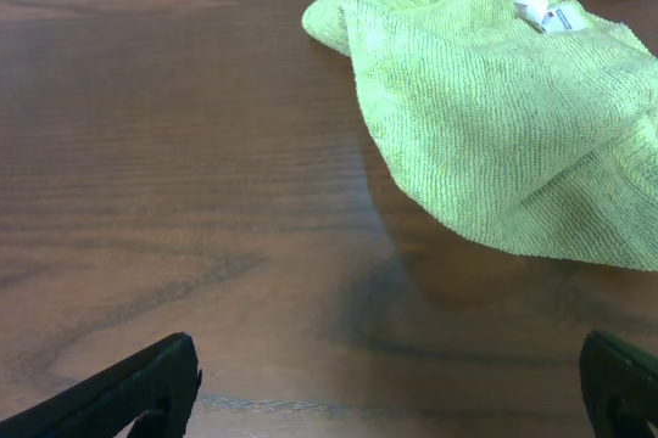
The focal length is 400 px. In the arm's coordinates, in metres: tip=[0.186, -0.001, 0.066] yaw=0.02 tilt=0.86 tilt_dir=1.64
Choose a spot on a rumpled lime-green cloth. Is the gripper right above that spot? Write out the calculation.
Rumpled lime-green cloth: pixel (533, 134)
Going straight down, the gripper lands at: (392, 378)
Error right in the image: about 0.054 m
Error up in the image: about 0.083 m
Image right, in the arm's axes = (cos(yaw), sin(yaw)) = (cos(0.02), sin(0.02)) = (1.000, 0.020)
Image up, in the arm's axes = (-sin(yaw), cos(yaw)) = (-0.020, 1.000)
Move = error right * image right + error up * image up = 0.054 * (1.000, 0.020) + 0.083 * (-0.020, 1.000) = (0.052, 0.084) m
Goal = tip + move = (0.186, -0.001) + (0.052, 0.084) = (0.238, 0.083) m
Distance to move = sqrt(0.052^2 + 0.084^2) = 0.099 m
Lined up (within 0.02 m)? 0.099 >= 0.02, so no
